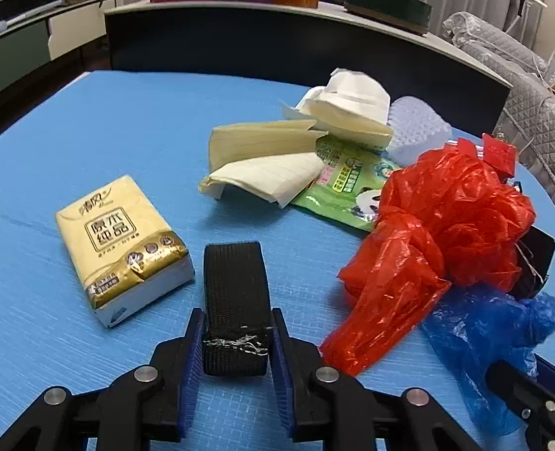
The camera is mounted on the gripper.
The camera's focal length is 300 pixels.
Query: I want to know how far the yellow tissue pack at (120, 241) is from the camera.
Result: 0.128 m.
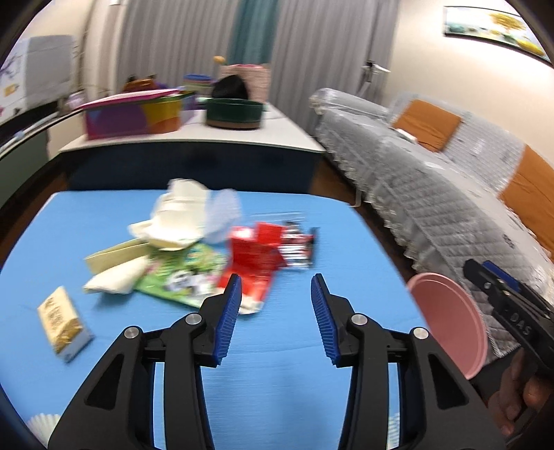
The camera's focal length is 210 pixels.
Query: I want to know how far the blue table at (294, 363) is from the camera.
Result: 0.175 m.
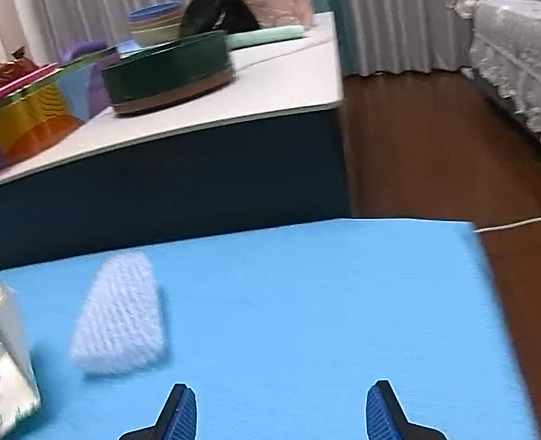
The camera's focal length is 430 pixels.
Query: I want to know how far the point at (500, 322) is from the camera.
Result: 0.222 m.
